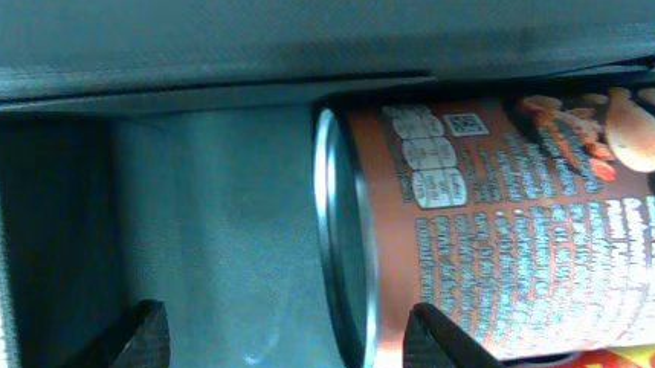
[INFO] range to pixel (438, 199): 0.101m
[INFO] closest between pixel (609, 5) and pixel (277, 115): Pixel (609, 5)
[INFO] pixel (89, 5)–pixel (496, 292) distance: 0.092m
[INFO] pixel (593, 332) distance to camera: 0.111m
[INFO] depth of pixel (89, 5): 0.078m
